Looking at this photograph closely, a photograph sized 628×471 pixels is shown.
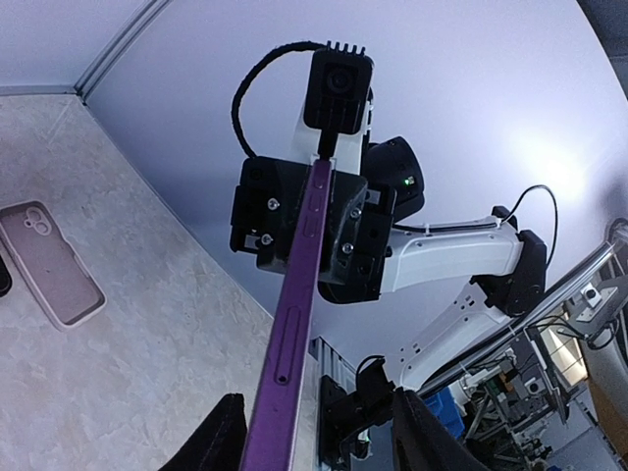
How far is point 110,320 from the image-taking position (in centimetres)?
32.4

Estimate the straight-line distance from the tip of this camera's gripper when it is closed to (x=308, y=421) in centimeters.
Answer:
47.5

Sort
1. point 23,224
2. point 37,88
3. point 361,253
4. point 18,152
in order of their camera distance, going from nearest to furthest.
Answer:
point 361,253 → point 23,224 → point 18,152 → point 37,88

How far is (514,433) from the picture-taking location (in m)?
2.58

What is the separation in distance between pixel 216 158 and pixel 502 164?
21.67 inches

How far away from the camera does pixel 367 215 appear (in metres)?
0.22

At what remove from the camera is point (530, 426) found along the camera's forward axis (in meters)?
2.55

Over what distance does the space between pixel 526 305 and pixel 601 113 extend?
523 mm

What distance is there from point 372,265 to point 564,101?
650 mm

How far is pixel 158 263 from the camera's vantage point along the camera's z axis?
459 mm

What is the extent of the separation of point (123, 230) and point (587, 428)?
3.96m

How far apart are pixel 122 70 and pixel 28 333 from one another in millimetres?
549

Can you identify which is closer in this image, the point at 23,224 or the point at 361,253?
the point at 361,253

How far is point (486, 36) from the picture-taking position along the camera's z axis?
51.9 centimetres

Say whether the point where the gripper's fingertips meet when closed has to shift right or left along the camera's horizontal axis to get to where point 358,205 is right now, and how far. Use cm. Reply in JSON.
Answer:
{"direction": "right", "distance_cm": 2.3}

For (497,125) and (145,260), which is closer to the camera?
(145,260)

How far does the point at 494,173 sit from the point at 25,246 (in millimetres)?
743

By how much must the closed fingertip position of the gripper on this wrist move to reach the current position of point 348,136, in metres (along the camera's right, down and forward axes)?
(0.020, -0.112, 0.114)

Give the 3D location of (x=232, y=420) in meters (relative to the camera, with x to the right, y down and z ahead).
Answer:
(-0.020, 0.044, 0.073)

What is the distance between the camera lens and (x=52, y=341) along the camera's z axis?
246 mm

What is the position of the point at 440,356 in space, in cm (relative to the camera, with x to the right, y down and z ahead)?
(18.0, 17.4, 45.8)

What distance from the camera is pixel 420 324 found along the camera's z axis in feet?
2.42

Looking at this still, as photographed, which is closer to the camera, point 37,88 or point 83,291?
point 83,291

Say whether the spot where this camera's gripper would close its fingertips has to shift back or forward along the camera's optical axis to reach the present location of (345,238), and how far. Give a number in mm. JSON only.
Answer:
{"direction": "forward", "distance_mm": 101}

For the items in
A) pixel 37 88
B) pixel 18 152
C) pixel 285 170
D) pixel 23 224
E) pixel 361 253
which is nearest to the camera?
pixel 285 170

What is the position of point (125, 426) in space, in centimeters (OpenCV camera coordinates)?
(-17.7, 17.7, 25.6)

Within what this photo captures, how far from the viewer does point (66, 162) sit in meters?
0.40
